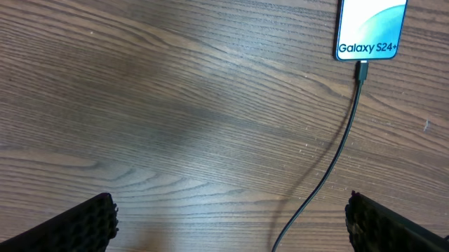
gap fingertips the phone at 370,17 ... 10.4 in
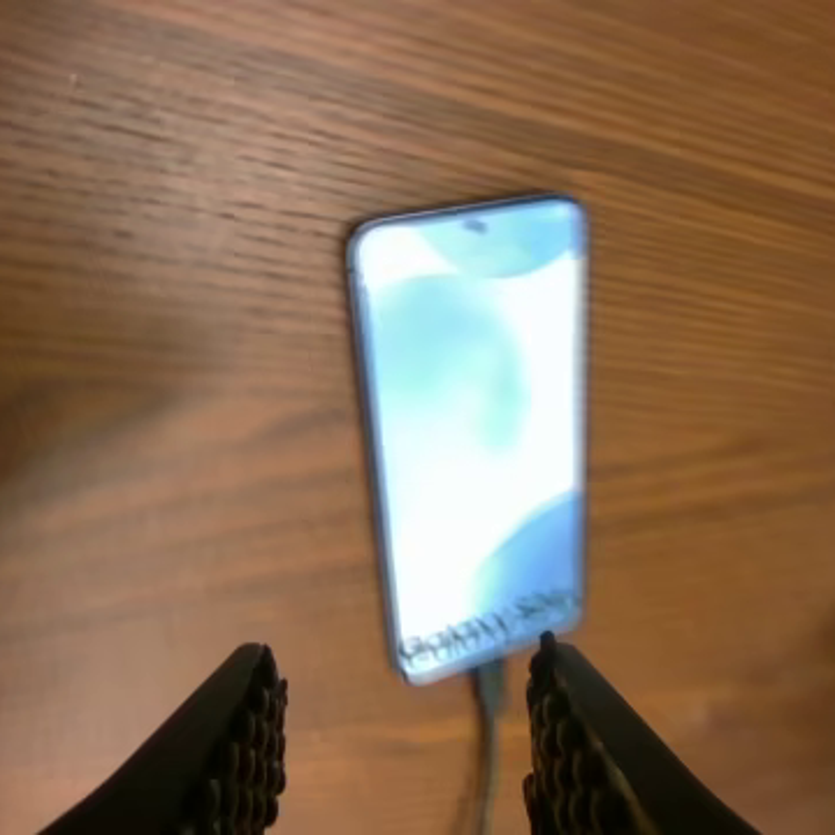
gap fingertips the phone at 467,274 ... 5.6 in
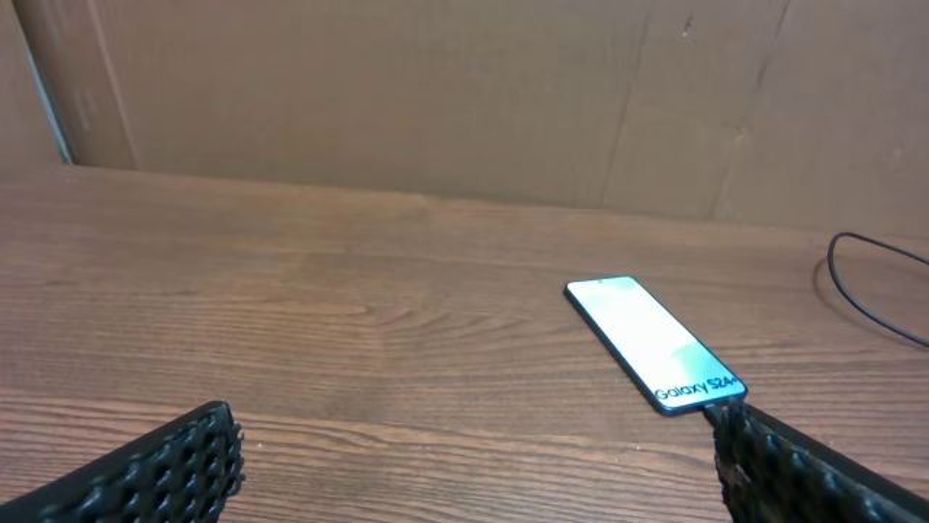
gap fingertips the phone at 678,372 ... 11.9 in
